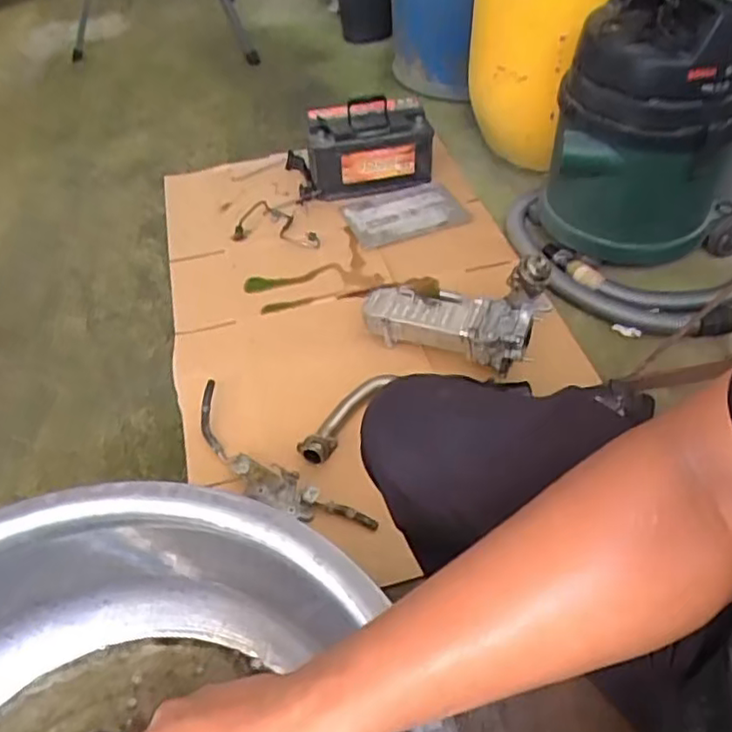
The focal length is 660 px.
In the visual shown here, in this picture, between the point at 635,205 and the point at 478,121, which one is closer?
the point at 635,205

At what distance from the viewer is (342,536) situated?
3.461 feet

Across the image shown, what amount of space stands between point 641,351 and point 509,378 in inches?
11.22

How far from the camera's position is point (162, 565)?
56.2cm

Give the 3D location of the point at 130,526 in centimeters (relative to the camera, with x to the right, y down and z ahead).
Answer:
(-19.5, 13.3, 54.3)

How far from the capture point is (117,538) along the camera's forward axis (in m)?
0.548

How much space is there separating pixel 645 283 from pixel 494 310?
41.6 cm

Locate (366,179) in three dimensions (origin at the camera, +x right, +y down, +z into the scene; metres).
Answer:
(0.001, -0.478, 1.679)

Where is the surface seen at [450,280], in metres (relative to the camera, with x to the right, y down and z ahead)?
(0.196, -0.198, 1.516)

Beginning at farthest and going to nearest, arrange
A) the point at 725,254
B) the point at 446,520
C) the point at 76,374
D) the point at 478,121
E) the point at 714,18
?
the point at 478,121
the point at 725,254
the point at 76,374
the point at 714,18
the point at 446,520

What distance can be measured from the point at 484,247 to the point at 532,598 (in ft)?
4.460

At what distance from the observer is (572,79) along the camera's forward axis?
1252mm

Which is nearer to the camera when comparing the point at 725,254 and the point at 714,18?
the point at 714,18

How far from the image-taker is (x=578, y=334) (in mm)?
1273

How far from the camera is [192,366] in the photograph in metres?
1.348

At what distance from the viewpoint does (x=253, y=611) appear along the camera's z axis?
562 millimetres

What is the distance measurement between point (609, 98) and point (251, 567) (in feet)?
3.502

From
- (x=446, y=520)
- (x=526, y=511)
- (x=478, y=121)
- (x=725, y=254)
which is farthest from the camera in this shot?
(x=478, y=121)

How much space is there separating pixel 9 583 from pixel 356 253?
111.9cm

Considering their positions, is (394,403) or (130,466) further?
(130,466)

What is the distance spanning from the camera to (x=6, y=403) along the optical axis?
4.109 feet

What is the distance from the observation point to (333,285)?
4.819 ft

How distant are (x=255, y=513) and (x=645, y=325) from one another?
106.3 centimetres
